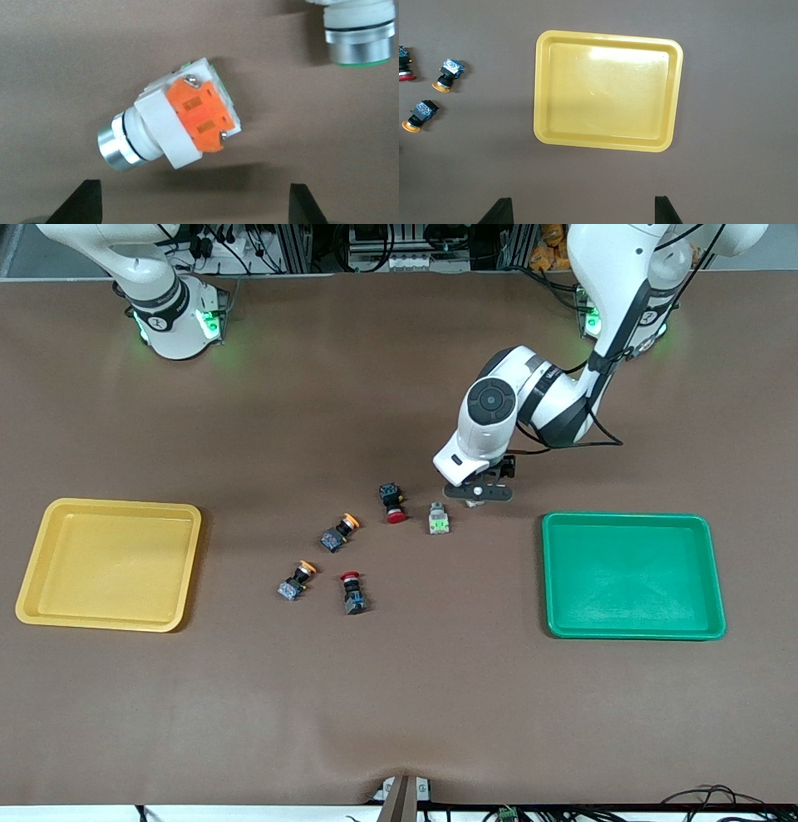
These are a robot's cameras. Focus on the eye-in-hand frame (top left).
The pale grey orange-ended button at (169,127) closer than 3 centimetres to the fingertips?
No
